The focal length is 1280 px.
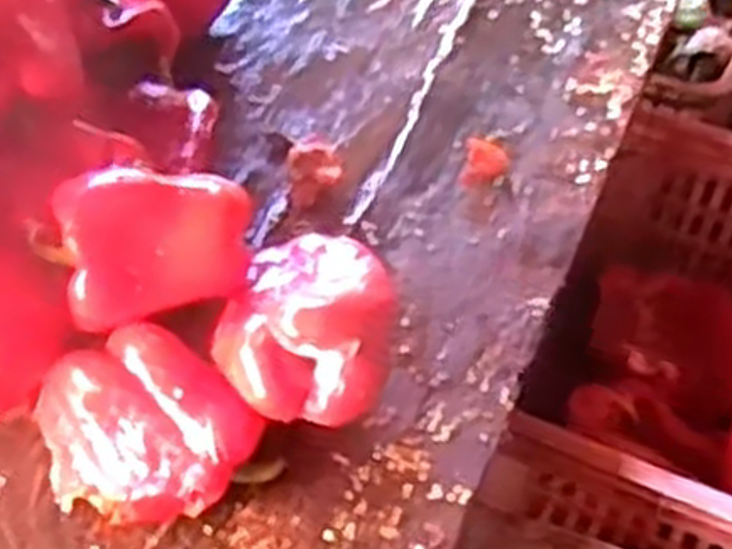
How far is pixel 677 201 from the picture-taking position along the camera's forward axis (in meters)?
1.058

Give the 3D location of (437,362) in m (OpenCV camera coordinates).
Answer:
(0.039, 0.050, 0.740)

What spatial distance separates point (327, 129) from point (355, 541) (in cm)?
33.0

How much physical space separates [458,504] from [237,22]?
1.425ft

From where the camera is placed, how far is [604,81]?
37.20 inches

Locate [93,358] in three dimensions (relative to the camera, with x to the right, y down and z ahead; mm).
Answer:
(-140, 43, 645)

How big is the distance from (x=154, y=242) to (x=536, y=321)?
0.247 m

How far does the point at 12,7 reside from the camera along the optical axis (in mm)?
661

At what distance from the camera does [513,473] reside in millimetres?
850

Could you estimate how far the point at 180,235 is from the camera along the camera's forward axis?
652 mm

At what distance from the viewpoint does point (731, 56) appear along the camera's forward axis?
1.109 meters

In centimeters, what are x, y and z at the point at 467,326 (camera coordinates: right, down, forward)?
(5.8, 3.1, 76.1)

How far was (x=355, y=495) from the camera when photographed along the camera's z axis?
26.61 inches

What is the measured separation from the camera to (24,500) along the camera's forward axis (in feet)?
2.129

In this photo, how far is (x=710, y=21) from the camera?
1.154 m
